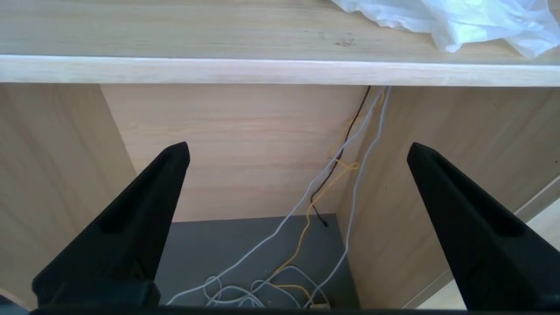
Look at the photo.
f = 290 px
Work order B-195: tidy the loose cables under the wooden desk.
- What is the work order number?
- The work order number is B-195.
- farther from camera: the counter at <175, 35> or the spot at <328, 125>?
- the spot at <328, 125>
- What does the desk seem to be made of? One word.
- Wood
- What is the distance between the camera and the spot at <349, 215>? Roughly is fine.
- approx. 102 centimeters
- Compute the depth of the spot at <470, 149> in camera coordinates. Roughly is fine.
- approx. 49 centimeters
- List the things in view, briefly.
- Wooden desk, cables, white plastic, black gripper fingers
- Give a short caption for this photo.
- Loose cables hanging beneath a desk
